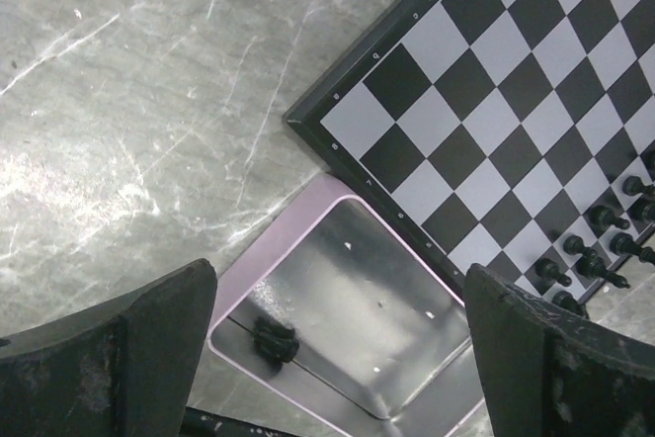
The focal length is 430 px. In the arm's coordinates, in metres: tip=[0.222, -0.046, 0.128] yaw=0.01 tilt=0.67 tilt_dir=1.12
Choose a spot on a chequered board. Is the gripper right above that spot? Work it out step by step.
Chequered board: at (506, 106)
Going straight down, the gripper lands at: (279, 189)
Gap right in the picture ~ 0.145 m
Gap up in the picture ~ 0.050 m
Picture right, in the arm's axes = (cos(yaw), sin(yaw)) = (cos(0.01), sin(0.01)) = (1.000, 0.010)
Picture up, in the arm's axes = (-sin(yaw), cos(yaw)) = (-0.010, 1.000)
Move = gap right * picture right + gap up * picture up = 0.145 * (1.000, 0.010) + 0.050 * (-0.010, 1.000) = (0.144, 0.051) m
New position = tip + move = (0.222, -0.046) + (0.144, 0.051) = (0.366, 0.005) m
Length of the move = sqrt(0.144**2 + 0.051**2) = 0.153 m
Lined up (within 0.02 m)? 0.153 >= 0.02, so no
